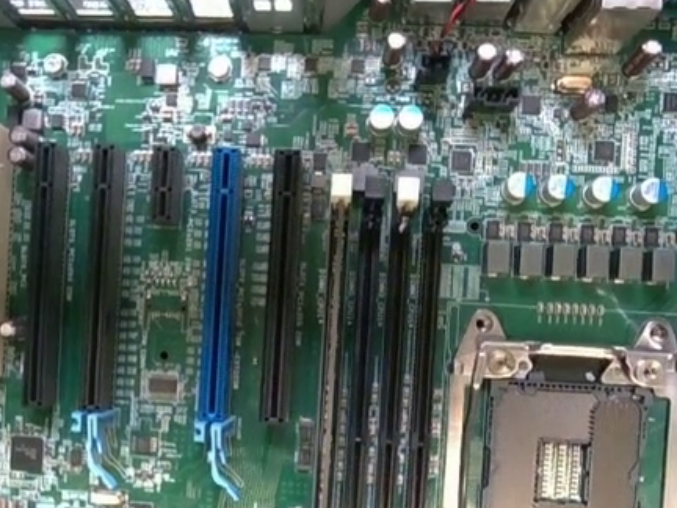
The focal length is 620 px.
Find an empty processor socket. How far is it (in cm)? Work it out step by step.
Location: (560, 468)
Edges: (487, 466), (637, 479)
Size in pixels = √((637 − 487)² + (479 − 466)²) = 151 px
True size ≈ 4.9 cm
Distance = focal length × true size ÷ size in pixels = 620 × 4.9 ÷ 151 = 20.1 cm
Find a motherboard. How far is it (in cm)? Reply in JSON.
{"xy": [152, 366], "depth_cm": 21.5}
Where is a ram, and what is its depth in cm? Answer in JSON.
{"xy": [328, 397], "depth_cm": 20.8}
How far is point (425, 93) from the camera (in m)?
0.207
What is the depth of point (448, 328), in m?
0.207
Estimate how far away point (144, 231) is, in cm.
21.5
